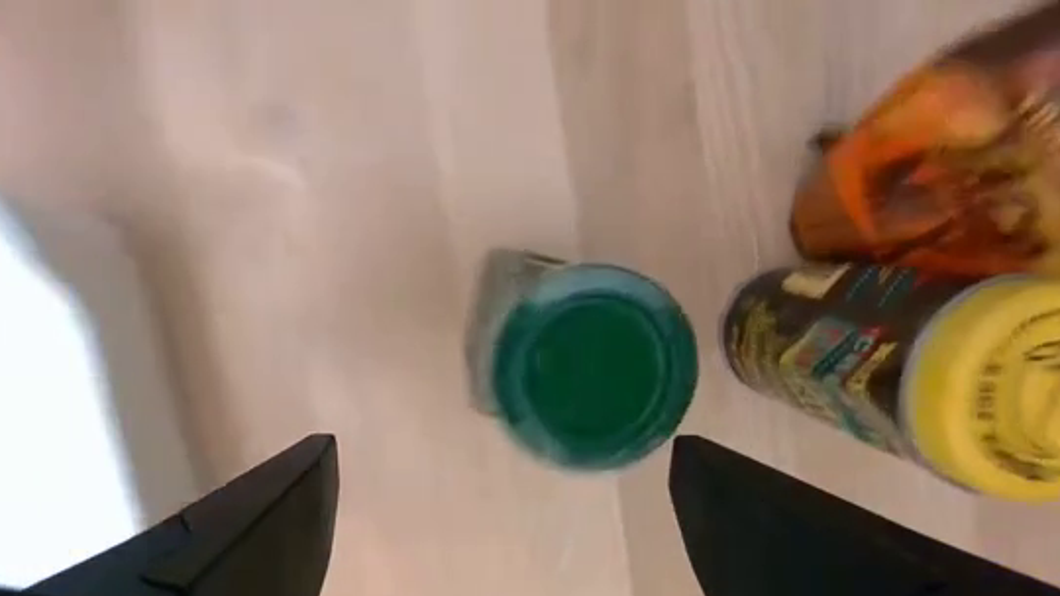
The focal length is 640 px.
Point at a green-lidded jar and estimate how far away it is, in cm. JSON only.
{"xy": [589, 367], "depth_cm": 13.0}
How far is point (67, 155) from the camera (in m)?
0.23
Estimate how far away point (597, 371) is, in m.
0.13
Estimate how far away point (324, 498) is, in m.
0.09
